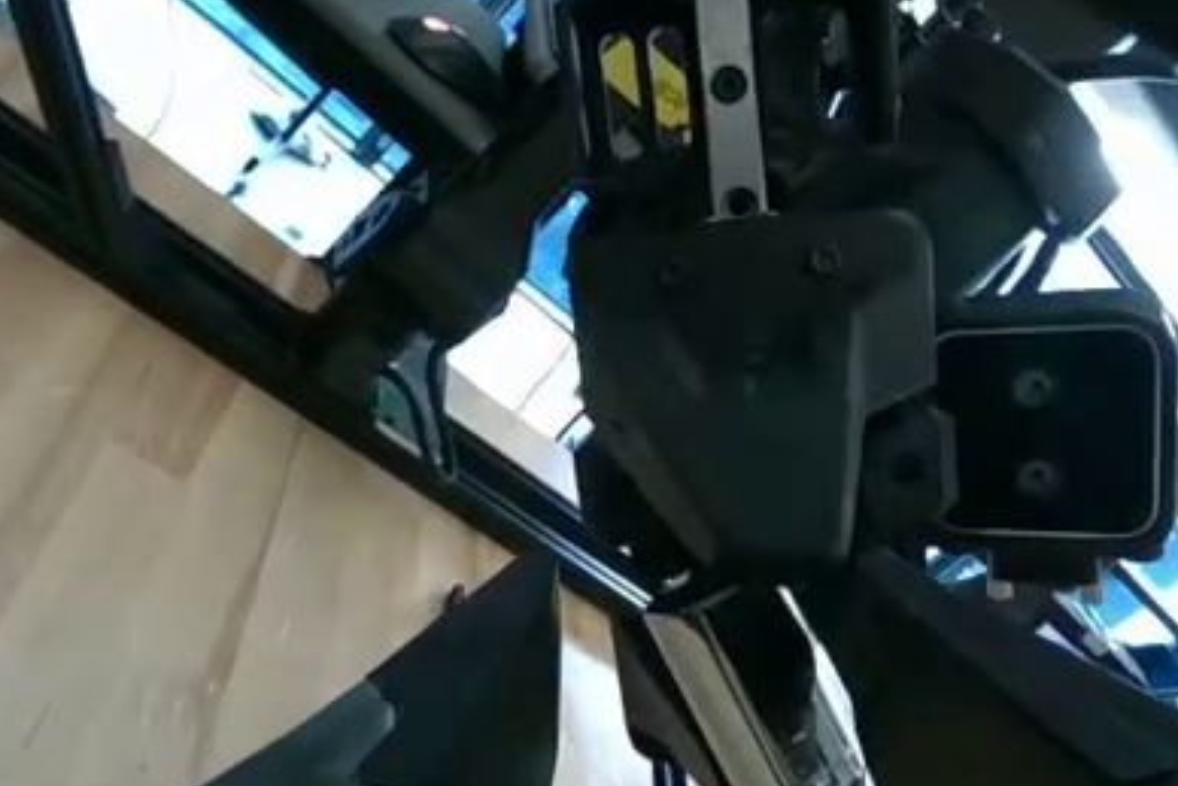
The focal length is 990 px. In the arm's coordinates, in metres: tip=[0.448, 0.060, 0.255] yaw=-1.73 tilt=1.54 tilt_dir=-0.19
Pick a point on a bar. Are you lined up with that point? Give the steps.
Bar: pixel (766, 711)
Going straight down, the gripper lands at: (712, 593)
Gap right in the picture ≈ 0.020 m
Gap up in the picture ≈ 0.004 m
Picture right, in the arm's axes = (cos(yaw), sin(yaw)) = (cos(-1.73), sin(-1.73)) = (-0.159, -0.987)
Picture up, in the arm's axes = (-sin(yaw), cos(yaw)) = (0.987, -0.159)
Move = gap right · picture right + gap up · picture up = 0.020 · (-0.159, -0.987) + 0.004 · (0.987, -0.159) = (0.001, -0.020) m
Target = tip + move = (0.448, 0.060) + (0.001, -0.020) = (0.449, 0.040) m
Distance to move = √(0.001² + (-0.020)²) = 0.02002 m
Lined up (within 0.02 m)? 0.02002 ≥ 0.02, so no
